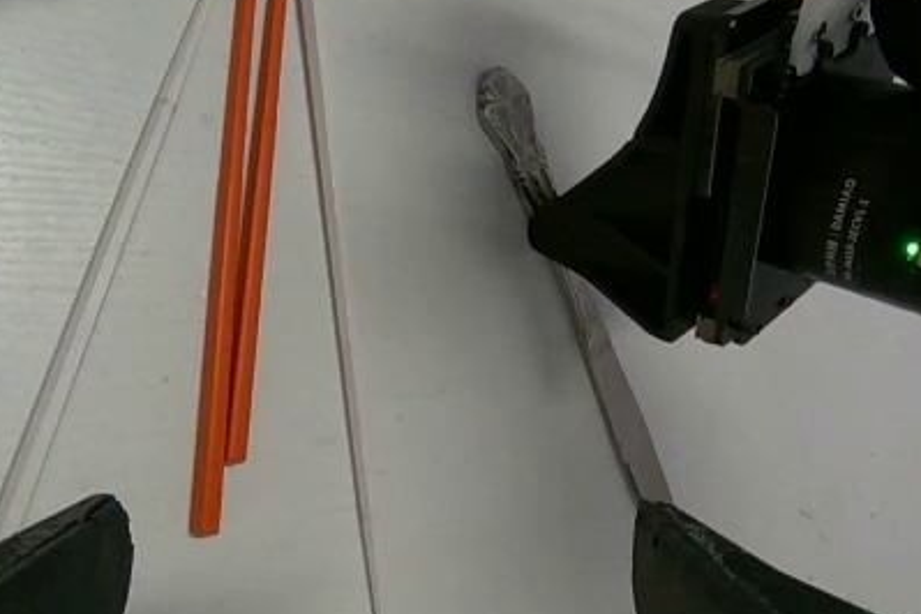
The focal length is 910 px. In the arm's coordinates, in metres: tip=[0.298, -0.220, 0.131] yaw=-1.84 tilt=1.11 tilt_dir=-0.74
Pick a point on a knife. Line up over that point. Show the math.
Knife: at (612, 395)
Going straight down, the gripper lands at: (88, 493)
Gap right in the image: about 0.217 m
Gap up in the image: about 0.035 m
Image right, in the arm's axes = (cos(yaw), sin(yaw)) = (cos(-1.84), sin(-1.84)) = (-0.266, -0.964)
Image up, in the arm's axes = (-sin(yaw), cos(yaw)) = (0.964, -0.266)
Move = gap right * image right + gap up * image up = 0.217 * (-0.266, -0.964) + 0.035 * (0.964, -0.266) = (-0.024, -0.218) m
Goal = tip + move = (0.298, -0.220) + (-0.024, -0.218) = (0.274, -0.438) m
Length of the move = sqrt((-0.024)^2 + (-0.218)^2) = 0.219 m
Lined up before moving (within 0.02 m)? 0.219 >= 0.02, so no
